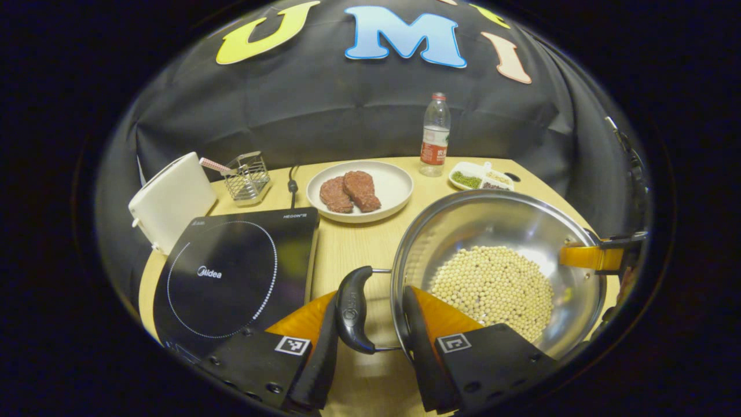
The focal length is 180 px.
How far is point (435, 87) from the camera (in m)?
0.382
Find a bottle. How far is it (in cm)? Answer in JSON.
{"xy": [436, 125], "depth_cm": 34.6}
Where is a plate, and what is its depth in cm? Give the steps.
Position in the image: (392, 180)
Opposite edges: (306, 191), (411, 191)
Size in pixels = 411 - 306 = 105 px
Real size ≈ 21.3 cm
Distance = focal length * real size / size in pixels = 180 * 21.3 / 105 = 36.5 cm
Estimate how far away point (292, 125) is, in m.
0.430
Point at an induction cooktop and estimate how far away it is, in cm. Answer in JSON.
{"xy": [235, 278], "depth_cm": 15.6}
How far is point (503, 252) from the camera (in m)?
0.217
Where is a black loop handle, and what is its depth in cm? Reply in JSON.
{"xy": [351, 310], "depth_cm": 10.9}
